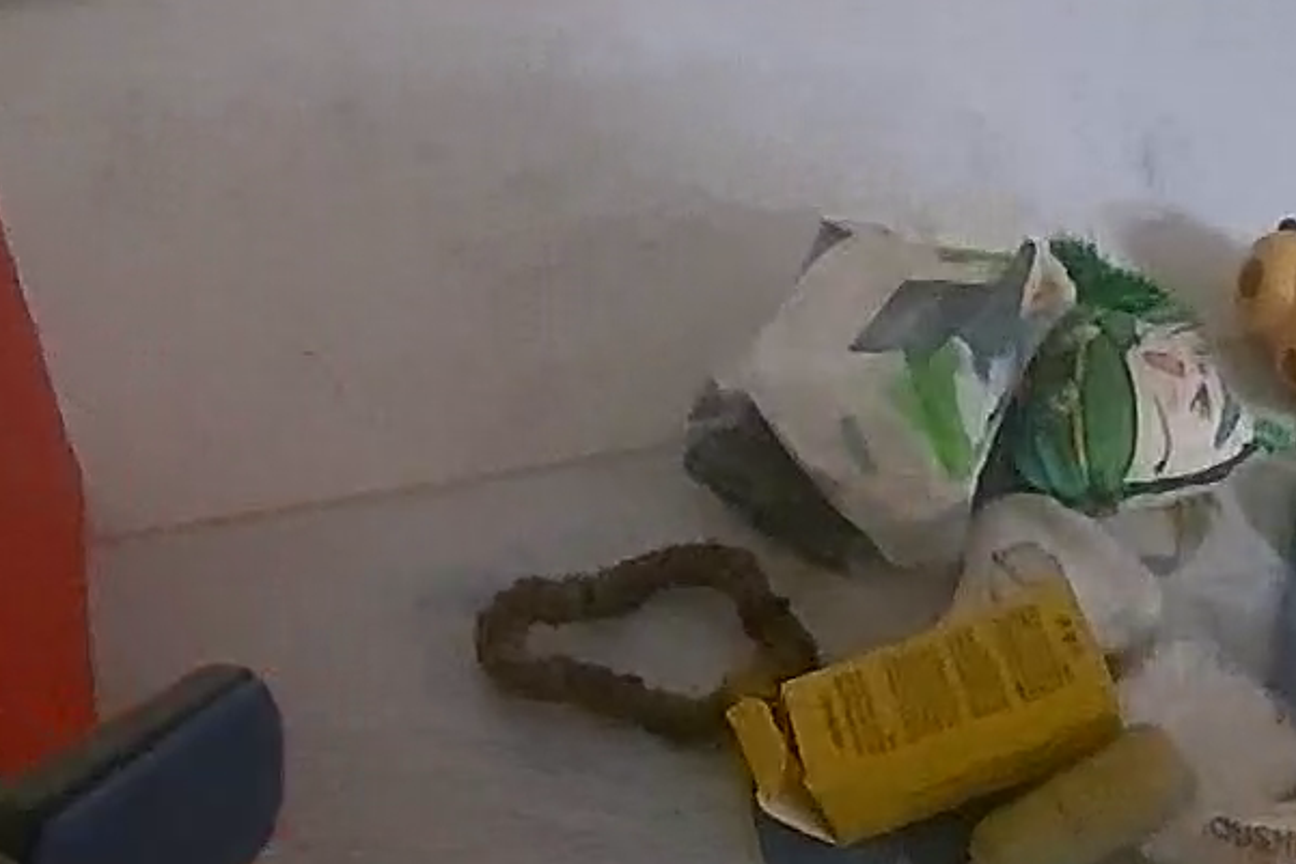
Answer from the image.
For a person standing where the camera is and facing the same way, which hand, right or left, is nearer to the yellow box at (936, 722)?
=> right
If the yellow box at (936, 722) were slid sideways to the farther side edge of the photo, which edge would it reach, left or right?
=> left
